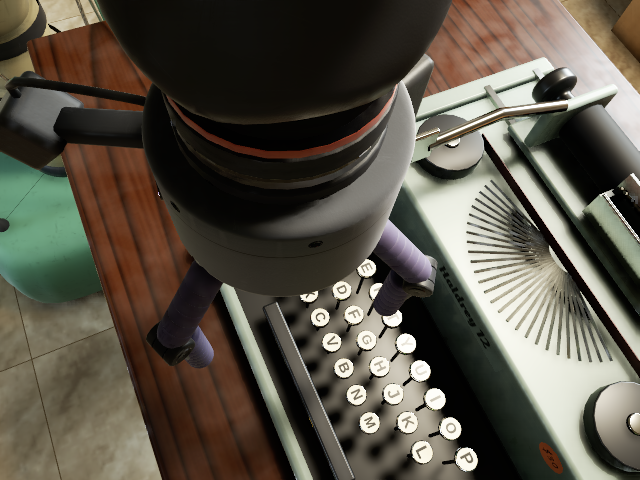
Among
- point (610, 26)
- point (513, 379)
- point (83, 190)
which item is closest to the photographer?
point (513, 379)

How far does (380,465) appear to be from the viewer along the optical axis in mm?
361

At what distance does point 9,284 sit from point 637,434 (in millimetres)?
1256

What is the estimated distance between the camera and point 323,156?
12.9 cm

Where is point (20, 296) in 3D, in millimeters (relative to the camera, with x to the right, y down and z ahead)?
(-666, 126, 1189)

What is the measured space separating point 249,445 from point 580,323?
0.24m

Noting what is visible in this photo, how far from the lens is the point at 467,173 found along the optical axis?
0.37 meters

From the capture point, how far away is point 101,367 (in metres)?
1.14

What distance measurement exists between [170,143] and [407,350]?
23.6 cm

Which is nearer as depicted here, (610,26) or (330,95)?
(330,95)

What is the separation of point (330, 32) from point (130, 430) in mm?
1137

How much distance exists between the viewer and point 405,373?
388 mm

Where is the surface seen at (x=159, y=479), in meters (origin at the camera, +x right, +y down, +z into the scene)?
(-0.316, 0.471, 1.053)

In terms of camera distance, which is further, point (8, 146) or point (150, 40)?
point (8, 146)

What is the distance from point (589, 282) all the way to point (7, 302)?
1.21 meters

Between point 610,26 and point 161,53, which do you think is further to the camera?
point 610,26

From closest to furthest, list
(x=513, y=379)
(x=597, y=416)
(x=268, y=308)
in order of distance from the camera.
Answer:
(x=597, y=416), (x=513, y=379), (x=268, y=308)

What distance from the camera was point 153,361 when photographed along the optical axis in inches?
15.85

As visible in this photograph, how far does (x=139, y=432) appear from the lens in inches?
42.77

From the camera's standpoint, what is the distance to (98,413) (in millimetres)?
1097

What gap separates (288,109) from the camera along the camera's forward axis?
0.12 m

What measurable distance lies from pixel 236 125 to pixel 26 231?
107.3cm

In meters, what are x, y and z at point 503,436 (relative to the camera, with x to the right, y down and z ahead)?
(0.125, 0.133, 0.363)
